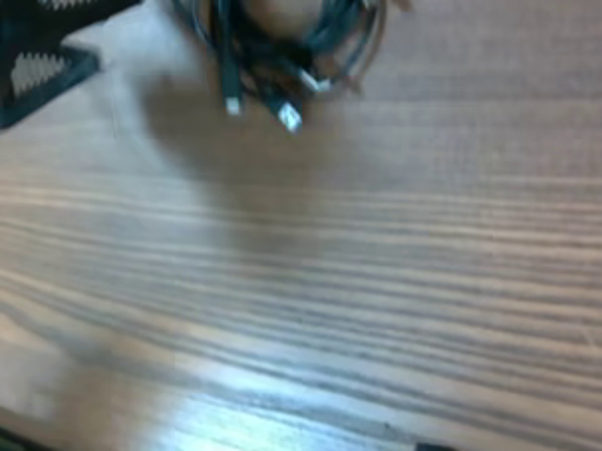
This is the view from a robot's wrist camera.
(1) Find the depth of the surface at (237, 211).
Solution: 404 mm
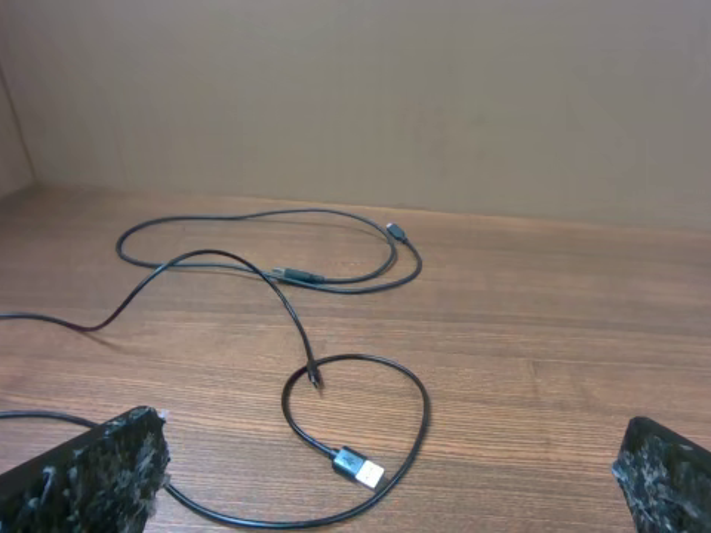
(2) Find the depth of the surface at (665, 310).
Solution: 426 mm
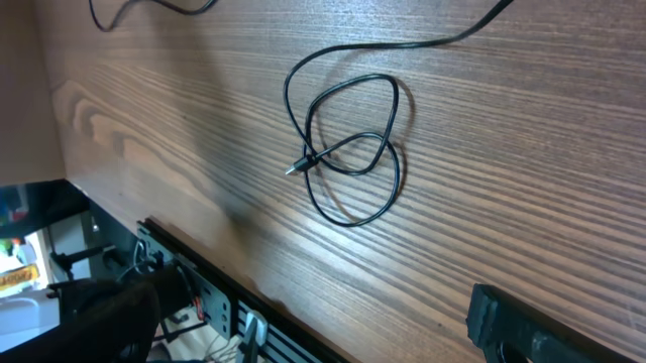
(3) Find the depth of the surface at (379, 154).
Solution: 239 mm
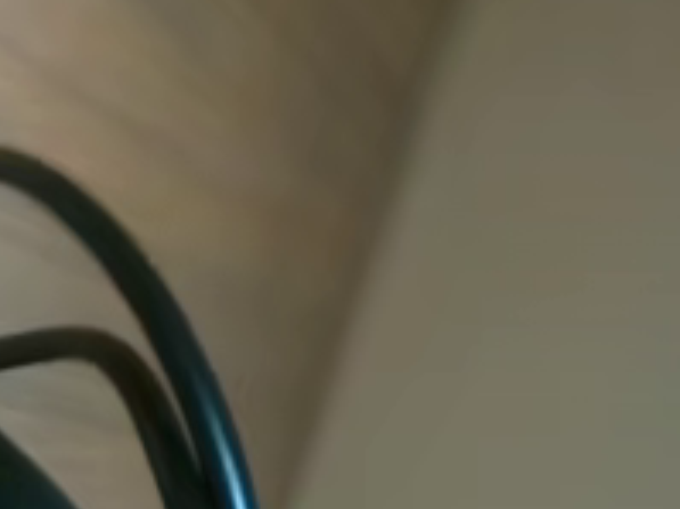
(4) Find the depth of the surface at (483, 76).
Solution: 897 mm
